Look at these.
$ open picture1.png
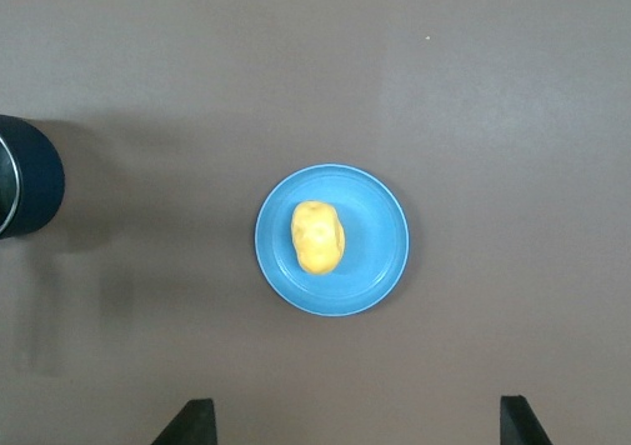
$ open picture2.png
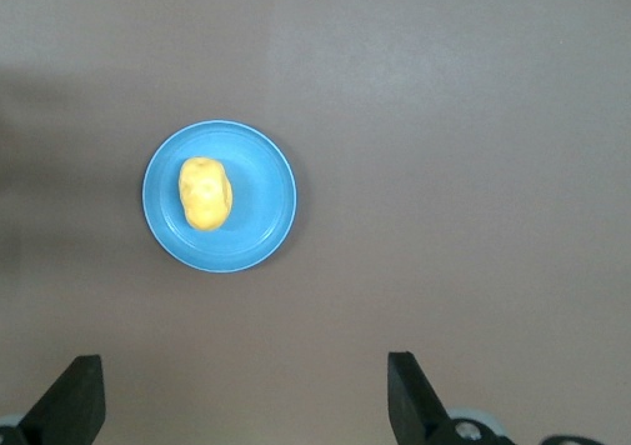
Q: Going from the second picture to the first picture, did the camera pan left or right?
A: left
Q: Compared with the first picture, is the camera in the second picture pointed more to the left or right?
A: right
